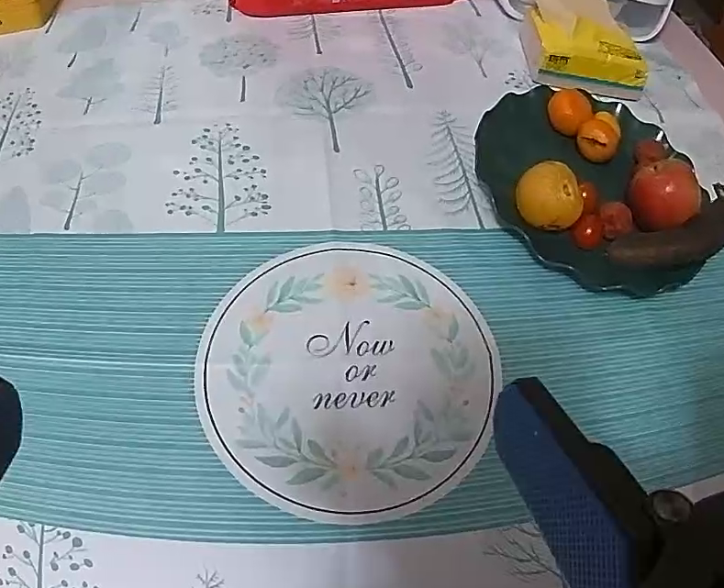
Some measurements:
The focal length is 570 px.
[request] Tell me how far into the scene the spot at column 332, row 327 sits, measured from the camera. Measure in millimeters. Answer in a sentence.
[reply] The depth at the spot at column 332, row 327 is 389mm.
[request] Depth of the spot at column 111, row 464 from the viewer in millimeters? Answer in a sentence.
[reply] The distance from the camera to the spot at column 111, row 464 is 317mm.
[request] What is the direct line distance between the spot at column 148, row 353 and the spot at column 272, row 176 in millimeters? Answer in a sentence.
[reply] Taking depth into account, the spot at column 148, row 353 and the spot at column 272, row 176 are 185mm apart.
